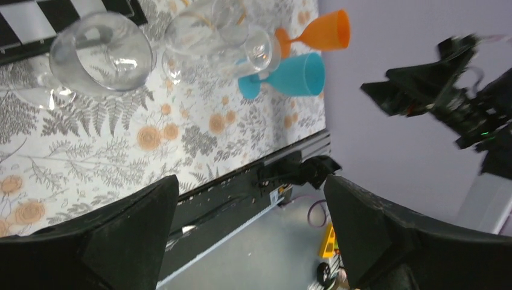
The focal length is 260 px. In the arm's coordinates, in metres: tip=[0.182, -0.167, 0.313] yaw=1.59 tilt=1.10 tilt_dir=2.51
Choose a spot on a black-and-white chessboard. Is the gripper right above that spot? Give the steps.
Black-and-white chessboard: pixel (34, 19)
Spot straight below the gripper: (79, 149)
Offset right in the image ≈ -0.043 m
Offset up in the image ≈ 0.149 m
Image right, in the arm's axes = (cos(yaw), sin(yaw)) = (cos(1.59), sin(1.59)) = (-0.019, 1.000)
Image up, in the arm's axes = (-sin(yaw), cos(yaw)) = (-1.000, -0.019)
Move = offset right × image right + offset up × image up = -0.043 × (-0.019, 1.000) + 0.149 × (-1.000, -0.019) = (-0.148, -0.046) m
Target = tip + move = (0.182, -0.167) + (-0.148, -0.046) = (0.034, -0.213) m
Distance to move = √((-0.148)² + (-0.046)²) = 0.155 m
Lined up (within 0.02 m)? 0.155 ≥ 0.02, so no
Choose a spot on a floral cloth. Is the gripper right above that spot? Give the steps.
Floral cloth: pixel (87, 151)
Spot straight below the gripper: (79, 149)
Offset right in the image ≈ 0.010 m
Offset up in the image ≈ -0.003 m
Image right, in the arm's axes = (cos(yaw), sin(yaw)) = (cos(1.59), sin(1.59)) = (-0.019, 1.000)
Image up, in the arm's axes = (-sin(yaw), cos(yaw)) = (-1.000, -0.019)
Move = offset right × image right + offset up × image up = 0.010 × (-0.019, 1.000) + (-0.003) × (-1.000, -0.019) = (0.003, 0.010) m
Target = tip + move = (0.182, -0.167) + (0.003, 0.010) = (0.185, -0.157) m
Distance to move = √(0.003² + 0.010²) = 0.010 m
Lined up (within 0.02 m)? 0.010 < 0.02, so yes
